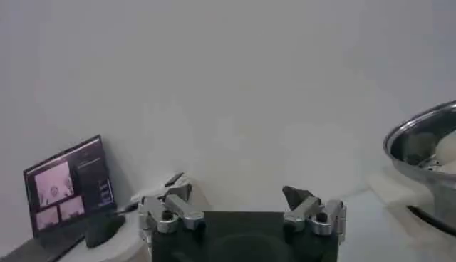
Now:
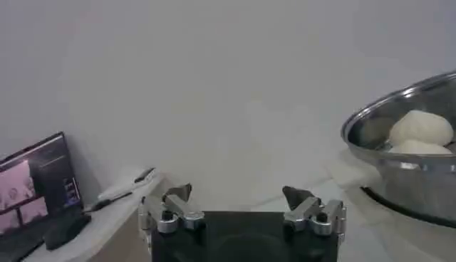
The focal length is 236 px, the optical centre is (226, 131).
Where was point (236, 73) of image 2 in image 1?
[267, 82]
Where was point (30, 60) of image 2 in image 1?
[75, 69]
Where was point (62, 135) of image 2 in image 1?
[99, 138]
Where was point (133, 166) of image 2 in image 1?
[163, 171]
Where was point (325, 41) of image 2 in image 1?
[361, 51]
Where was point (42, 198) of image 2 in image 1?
[79, 198]
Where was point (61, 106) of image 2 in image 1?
[99, 111]
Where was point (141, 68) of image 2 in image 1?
[174, 77]
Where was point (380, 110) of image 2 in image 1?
[425, 124]
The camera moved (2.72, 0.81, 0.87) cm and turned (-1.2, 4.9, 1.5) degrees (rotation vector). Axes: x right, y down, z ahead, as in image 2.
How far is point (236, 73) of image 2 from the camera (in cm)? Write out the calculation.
In image 1: (267, 82)
Lens distortion: small
With the camera's turn undone = (267, 82) rotated by (1.2, -4.9, -1.5) degrees = (245, 77)
Disparity in x = 245 - 236 = 9 px, too small to triangulate
Depth by eye ≈ 64.8 cm
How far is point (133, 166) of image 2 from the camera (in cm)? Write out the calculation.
In image 1: (163, 171)
Lens distortion: small
With the camera's turn undone = (163, 171) rotated by (1.2, -4.9, -1.5) degrees = (142, 169)
Disparity in x = 142 - 133 = 9 px, too small to triangulate
Depth by eye ≈ 75.4 cm
